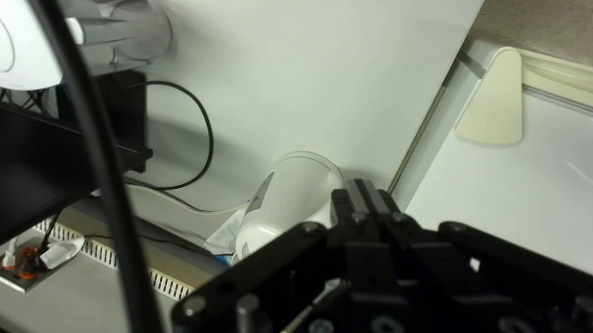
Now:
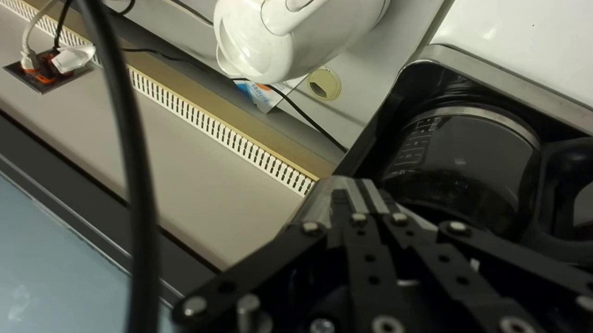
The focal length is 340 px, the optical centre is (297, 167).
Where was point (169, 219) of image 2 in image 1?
out of view
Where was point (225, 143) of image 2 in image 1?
hidden
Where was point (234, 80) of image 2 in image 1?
[218, 255]
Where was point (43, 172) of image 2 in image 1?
out of view
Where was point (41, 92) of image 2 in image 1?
[24, 289]
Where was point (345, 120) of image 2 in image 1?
hidden
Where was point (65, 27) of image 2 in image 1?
[58, 223]
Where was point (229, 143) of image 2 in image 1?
hidden
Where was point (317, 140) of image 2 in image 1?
hidden
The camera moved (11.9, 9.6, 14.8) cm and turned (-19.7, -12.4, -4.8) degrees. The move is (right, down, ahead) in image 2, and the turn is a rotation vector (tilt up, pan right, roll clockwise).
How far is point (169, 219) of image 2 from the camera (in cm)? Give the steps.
In image 1: out of view, so can't triangulate
Depth ≈ 57.2 cm
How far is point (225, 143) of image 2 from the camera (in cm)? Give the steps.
In image 1: hidden, so can't triangulate
Depth ≈ 65.7 cm
